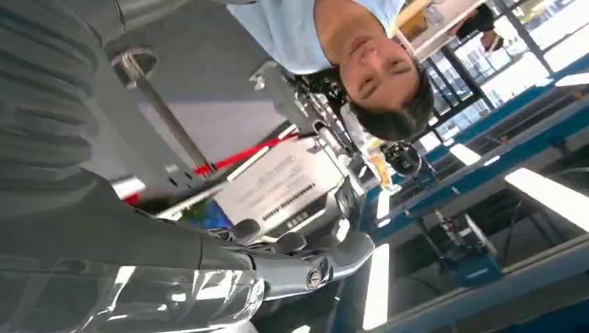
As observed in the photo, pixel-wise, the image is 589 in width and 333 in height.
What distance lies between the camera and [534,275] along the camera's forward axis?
176.6 cm

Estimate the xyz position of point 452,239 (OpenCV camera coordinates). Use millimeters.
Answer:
(994, 449, 1883)

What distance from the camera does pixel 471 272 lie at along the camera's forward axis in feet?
5.791

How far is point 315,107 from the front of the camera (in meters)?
2.017

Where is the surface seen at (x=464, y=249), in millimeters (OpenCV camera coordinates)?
(1037, 495, 1827)

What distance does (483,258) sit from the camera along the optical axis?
1.745 metres

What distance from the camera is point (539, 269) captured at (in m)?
1.754

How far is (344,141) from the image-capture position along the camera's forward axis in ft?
6.649

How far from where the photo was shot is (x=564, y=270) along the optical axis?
5.707 ft

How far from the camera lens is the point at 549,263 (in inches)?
68.39

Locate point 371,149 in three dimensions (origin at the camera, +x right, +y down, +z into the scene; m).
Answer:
(0.493, -0.123, 1.925)

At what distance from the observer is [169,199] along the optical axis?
4.140 feet
